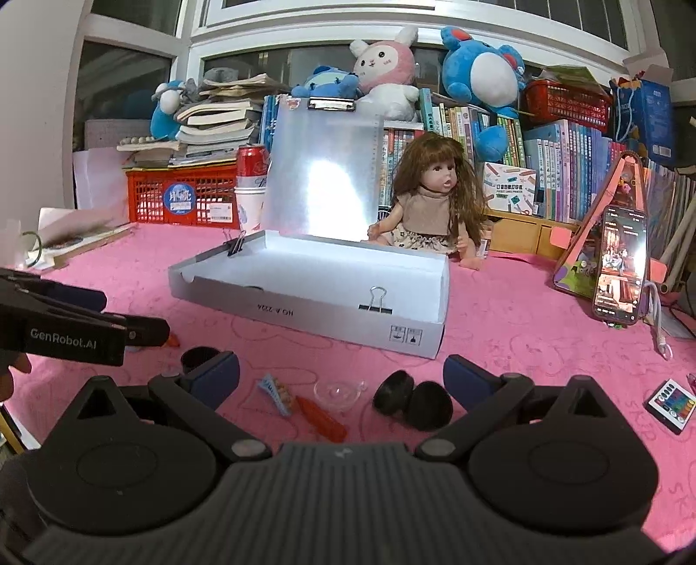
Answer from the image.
Question: Where along the depth axis is the spot at pixel (252, 124), counting from the camera? Tell me briefly.
Answer: 63.6 centimeters.

Question: Camera distance of the spot at pixel (283, 92)? Tell me briefly.
Answer: Maybe 64.2 centimeters.

Question: Nearer to camera: the spot at pixel (342, 279), or the spot at pixel (325, 151)? Answer in a sentence.
Answer: That's the spot at pixel (342, 279).

